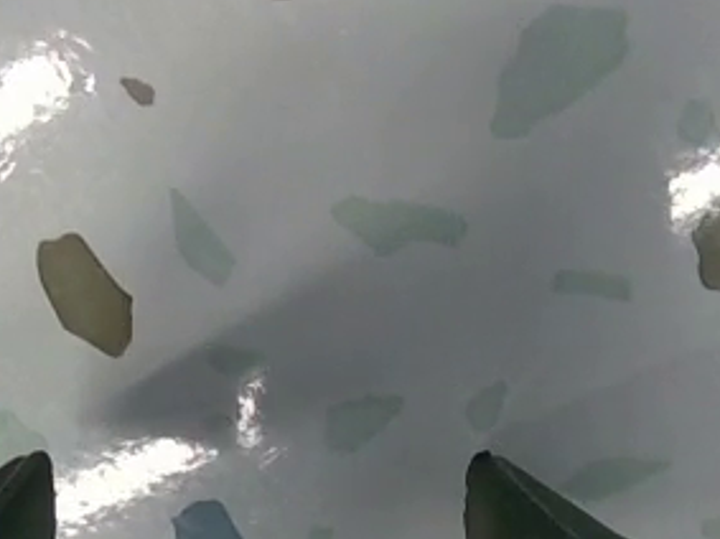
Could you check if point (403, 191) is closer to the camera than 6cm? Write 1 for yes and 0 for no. 0
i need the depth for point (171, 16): 13.8cm.
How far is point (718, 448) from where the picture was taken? 14.8cm.
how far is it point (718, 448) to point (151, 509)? 8.8cm.
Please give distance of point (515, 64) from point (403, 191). 2.2cm.
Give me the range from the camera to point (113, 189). 14.5cm.
